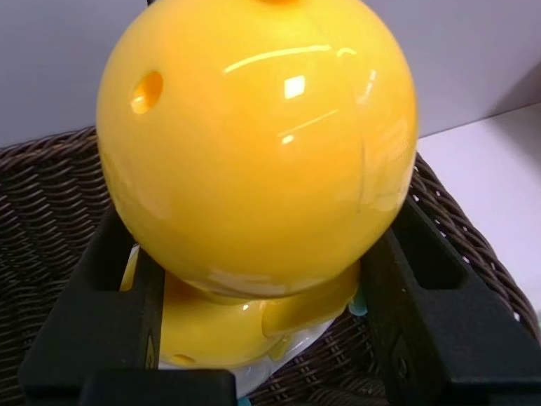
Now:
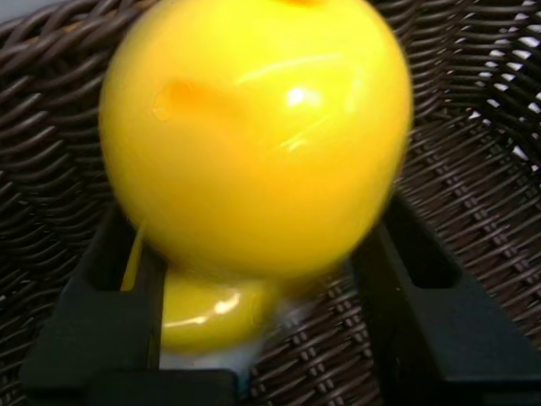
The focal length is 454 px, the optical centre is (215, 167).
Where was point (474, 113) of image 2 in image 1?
hidden
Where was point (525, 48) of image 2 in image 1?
hidden
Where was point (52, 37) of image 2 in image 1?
[47, 150]
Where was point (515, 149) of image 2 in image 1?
hidden
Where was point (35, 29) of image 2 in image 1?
[40, 145]
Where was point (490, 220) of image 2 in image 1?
hidden
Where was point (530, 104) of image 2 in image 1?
hidden
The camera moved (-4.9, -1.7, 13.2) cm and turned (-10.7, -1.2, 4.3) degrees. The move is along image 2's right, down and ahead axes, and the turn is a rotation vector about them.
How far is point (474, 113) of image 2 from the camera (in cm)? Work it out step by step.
Match in image 1: hidden, so can't triangulate
Depth by eye ≈ 20.1 cm
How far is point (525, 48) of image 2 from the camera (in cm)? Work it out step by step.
Match in image 1: hidden, so can't triangulate
Depth by eye ≈ 17.1 cm
